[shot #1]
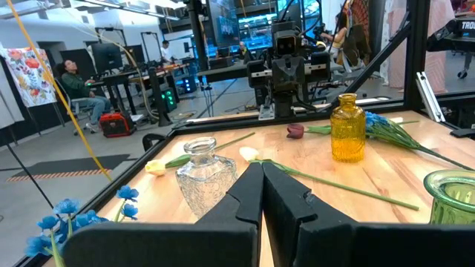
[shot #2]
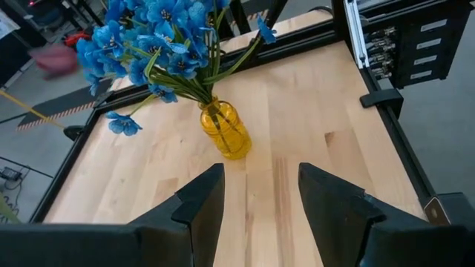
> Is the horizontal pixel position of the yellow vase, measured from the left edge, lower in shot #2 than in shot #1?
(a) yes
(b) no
(a)
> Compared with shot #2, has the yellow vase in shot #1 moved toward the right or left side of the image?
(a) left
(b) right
(b)
